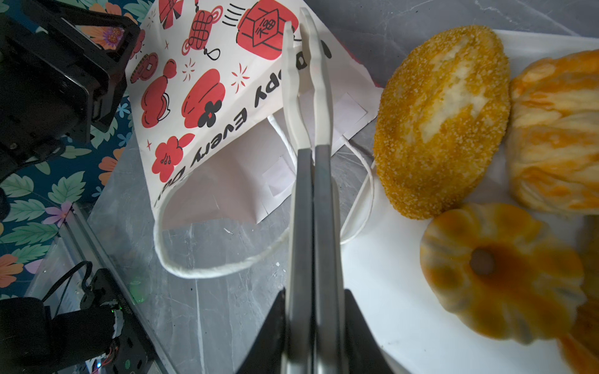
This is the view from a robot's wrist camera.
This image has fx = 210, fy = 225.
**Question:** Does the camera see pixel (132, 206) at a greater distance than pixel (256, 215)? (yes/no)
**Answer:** yes

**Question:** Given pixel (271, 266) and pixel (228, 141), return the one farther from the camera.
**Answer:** pixel (271, 266)

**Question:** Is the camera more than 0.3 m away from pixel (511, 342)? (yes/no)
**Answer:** no

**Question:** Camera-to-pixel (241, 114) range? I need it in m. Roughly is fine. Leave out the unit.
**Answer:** 0.17

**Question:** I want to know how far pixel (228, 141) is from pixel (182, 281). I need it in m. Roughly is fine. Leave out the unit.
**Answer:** 0.25

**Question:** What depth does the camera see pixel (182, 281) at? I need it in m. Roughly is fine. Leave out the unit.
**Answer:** 0.31

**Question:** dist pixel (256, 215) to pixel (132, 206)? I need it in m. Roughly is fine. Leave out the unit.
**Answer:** 0.29

